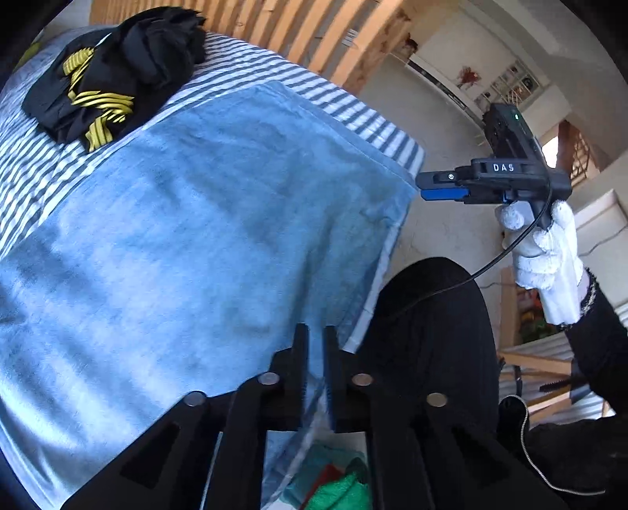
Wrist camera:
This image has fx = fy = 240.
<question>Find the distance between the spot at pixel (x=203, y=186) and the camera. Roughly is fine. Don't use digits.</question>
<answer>Seven inches</answer>
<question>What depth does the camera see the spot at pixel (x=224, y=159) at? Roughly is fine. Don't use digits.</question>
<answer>Eight inches</answer>
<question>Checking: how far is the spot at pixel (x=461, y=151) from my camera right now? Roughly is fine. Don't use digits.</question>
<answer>Seventy-three inches</answer>
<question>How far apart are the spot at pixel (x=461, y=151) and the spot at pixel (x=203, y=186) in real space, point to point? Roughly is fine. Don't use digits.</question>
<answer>Ninety-eight inches</answer>
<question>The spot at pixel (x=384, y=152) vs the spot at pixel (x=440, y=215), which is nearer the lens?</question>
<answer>The spot at pixel (x=384, y=152)</answer>
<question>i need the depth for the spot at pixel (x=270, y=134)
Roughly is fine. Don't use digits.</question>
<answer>Nine inches</answer>
